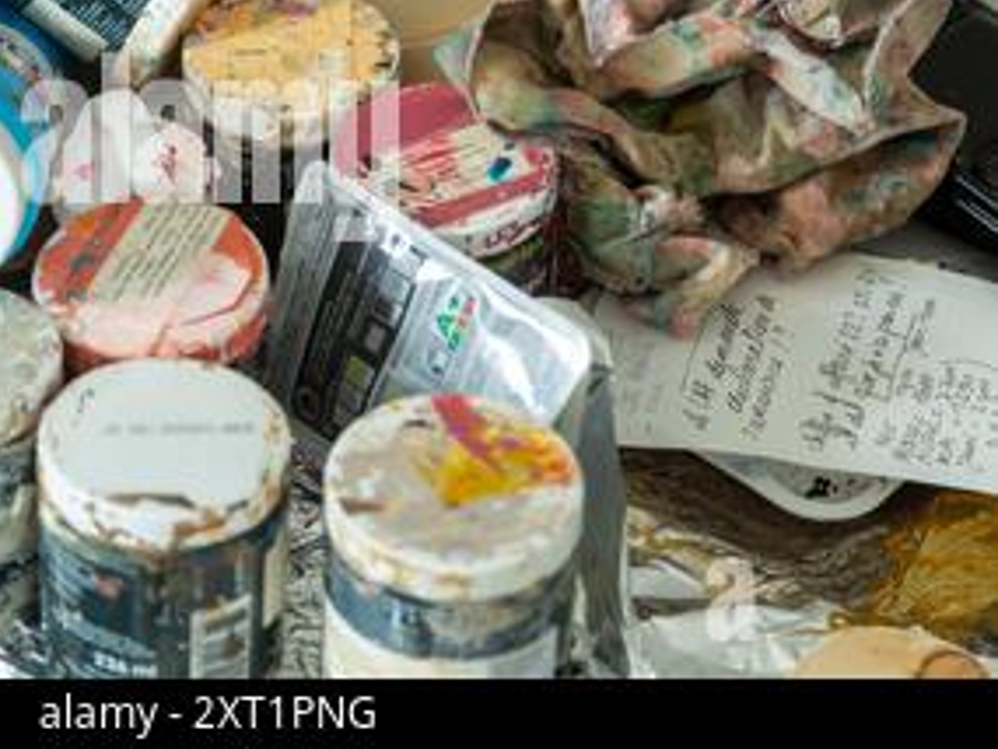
width across the plastic lid at x=453, y=498:
6.9 centimeters
depth to the plastic lid at x=453, y=498:
97.2 centimeters
